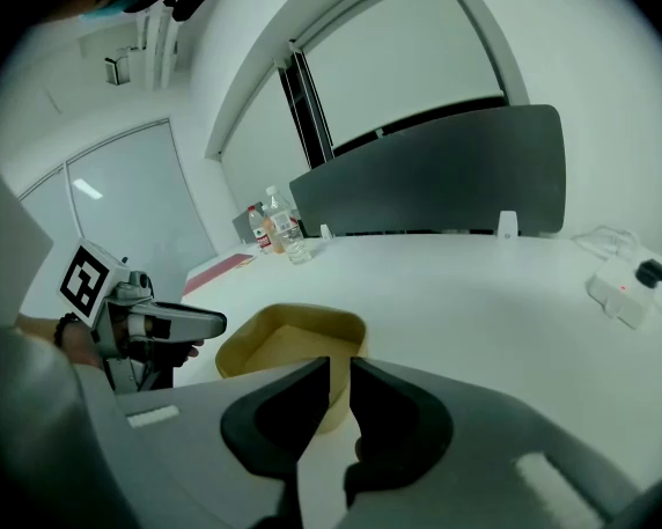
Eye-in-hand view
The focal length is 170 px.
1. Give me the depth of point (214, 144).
130.8 cm
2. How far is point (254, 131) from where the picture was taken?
99.0 cm
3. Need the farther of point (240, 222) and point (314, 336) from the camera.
point (240, 222)
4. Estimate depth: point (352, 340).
18.4 cm
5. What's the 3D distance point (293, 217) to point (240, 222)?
110.2 cm
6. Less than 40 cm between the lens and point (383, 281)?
yes
